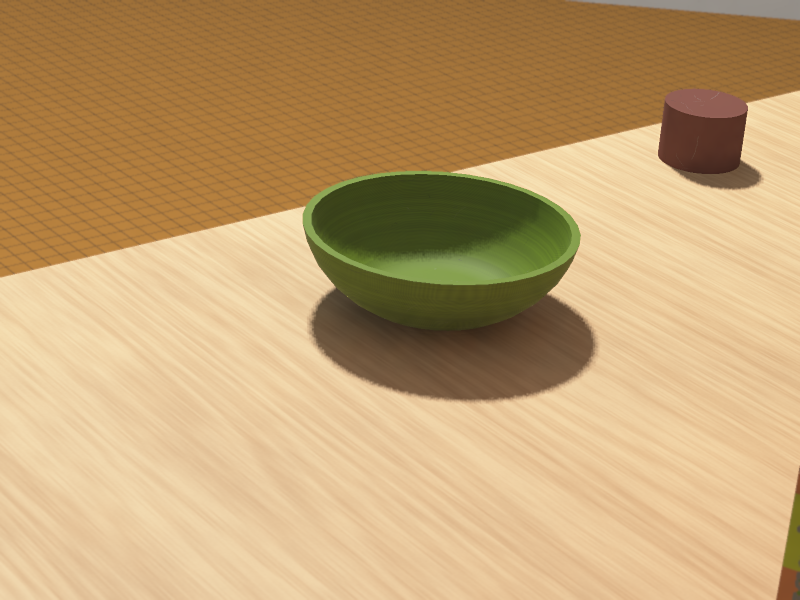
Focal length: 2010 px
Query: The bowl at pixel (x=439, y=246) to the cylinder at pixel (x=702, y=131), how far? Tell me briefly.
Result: About 15.0 centimetres.
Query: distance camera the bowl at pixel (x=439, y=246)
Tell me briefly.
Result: Roughly 72.0 centimetres from the viewpoint.
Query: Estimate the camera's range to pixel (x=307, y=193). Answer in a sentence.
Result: It's roughly 274.7 centimetres from the lens.
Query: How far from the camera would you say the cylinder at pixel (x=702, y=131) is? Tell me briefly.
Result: Estimated at 81.2 centimetres.
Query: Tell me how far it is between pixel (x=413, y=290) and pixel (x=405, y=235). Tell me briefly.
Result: Looks like 7.9 centimetres.
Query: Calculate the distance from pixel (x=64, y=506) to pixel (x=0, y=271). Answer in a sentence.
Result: I'd say 194.6 centimetres.
